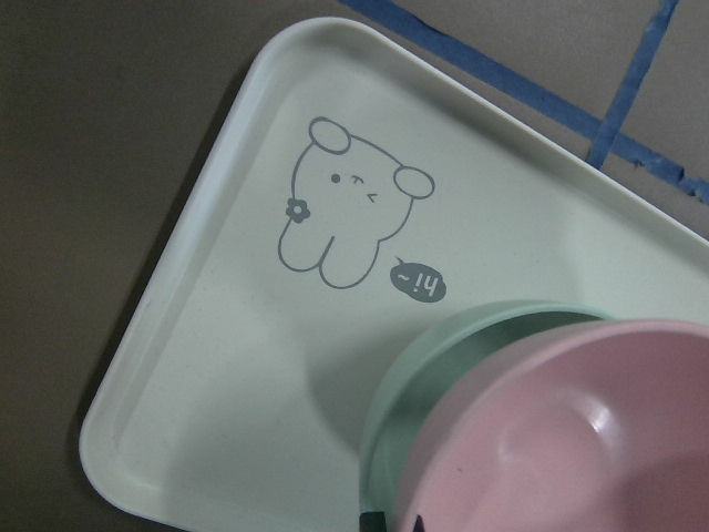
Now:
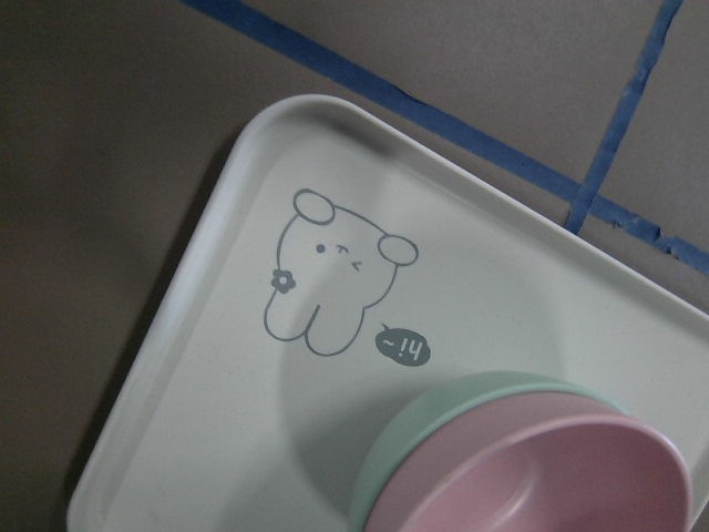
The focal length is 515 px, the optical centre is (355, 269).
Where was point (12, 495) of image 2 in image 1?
[31, 417]
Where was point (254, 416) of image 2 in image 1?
[267, 347]
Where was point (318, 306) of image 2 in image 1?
[332, 237]
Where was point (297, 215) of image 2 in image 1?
[312, 143]
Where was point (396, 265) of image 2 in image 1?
[411, 198]
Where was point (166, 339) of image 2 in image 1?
[182, 264]
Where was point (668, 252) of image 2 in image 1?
[692, 194]
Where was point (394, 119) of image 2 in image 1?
[412, 47]
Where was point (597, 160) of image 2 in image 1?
[619, 96]
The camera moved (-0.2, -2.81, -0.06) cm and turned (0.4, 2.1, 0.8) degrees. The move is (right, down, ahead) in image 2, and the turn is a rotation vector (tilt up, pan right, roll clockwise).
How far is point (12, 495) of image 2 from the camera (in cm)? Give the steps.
In image 1: (31, 417)
Lens distortion: small
Corrected for the turn = (31, 417) rotated by (-0.4, -2.1, -0.8) degrees = (6, 429)
Parallax in y = 429 - 495 = -66 px
Pixels from centre = 429 - 269 = 160 px
Depth = (focal length · move down - pixels from centre · move ahead) / parallax = (515 · (-2.81) - 160 · (-0.06)) / (-66) = (-1447.15 - (-9.6)) / (-66) = -1437.55 / (-66) = 21.8 cm
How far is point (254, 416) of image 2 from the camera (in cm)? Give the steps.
In image 1: (267, 347)
Lens distortion: small
Corrected for the turn = (267, 347) rotated by (-0.4, -2.1, -0.8) degrees = (248, 353)
Parallax in y = 353 - 416 = -63 px
Pixels from centre = 353 - 269 = 84 px
Depth = (focal length · move down - pixels from centre · move ahead) / parallax = (515 · (-2.81) - 84 · (-0.06)) / (-63) = (-1447.15 - (-5.04)) / (-63) = -1442.11 / (-63) = 22.9 cm
